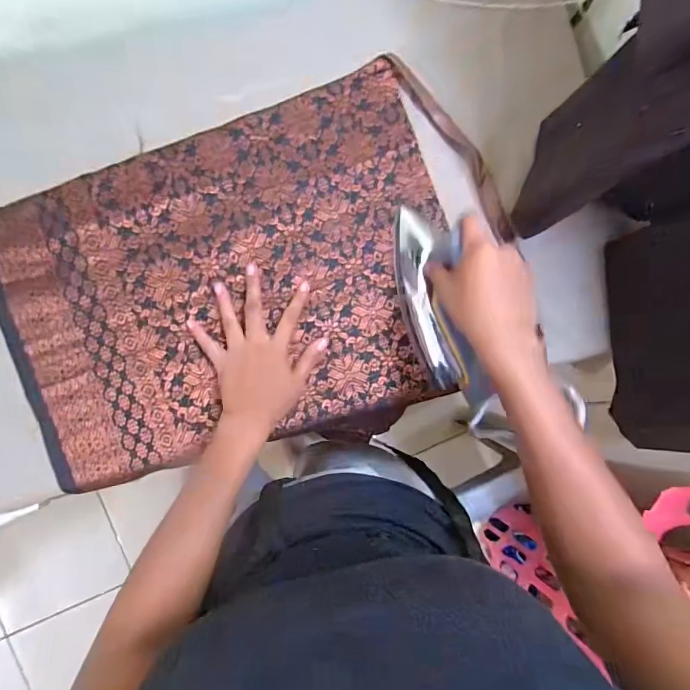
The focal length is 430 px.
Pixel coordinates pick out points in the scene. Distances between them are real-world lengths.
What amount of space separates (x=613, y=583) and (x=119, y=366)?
1.533ft

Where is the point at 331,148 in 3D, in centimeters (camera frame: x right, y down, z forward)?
(-1.9, -21.9, 50.2)

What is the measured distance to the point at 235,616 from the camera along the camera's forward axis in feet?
0.734

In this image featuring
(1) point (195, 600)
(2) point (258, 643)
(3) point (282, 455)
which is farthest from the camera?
(3) point (282, 455)

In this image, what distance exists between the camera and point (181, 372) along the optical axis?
1.481ft

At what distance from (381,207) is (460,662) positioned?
17.12 inches

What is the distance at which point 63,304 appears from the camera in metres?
0.436

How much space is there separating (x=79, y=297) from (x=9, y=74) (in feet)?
1.077

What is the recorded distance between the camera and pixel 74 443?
424 millimetres

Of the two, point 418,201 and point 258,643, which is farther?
point 418,201

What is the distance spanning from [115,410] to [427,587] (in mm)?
359

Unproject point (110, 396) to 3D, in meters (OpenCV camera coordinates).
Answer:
(-0.256, 0.057, 0.435)

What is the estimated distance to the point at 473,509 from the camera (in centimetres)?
88.9

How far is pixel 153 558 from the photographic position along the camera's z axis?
12.78 inches

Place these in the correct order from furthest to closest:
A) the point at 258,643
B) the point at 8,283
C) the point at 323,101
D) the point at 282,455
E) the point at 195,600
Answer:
the point at 282,455, the point at 323,101, the point at 8,283, the point at 195,600, the point at 258,643

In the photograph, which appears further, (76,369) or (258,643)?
(76,369)

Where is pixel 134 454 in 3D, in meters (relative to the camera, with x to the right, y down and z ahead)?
(-0.231, 0.120, 0.435)

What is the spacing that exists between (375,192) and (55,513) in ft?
5.763

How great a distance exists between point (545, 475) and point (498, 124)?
421mm

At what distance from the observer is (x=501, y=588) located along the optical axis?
24.5 cm

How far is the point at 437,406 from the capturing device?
1.321 m

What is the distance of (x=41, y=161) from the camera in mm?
586

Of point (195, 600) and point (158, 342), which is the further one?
point (158, 342)
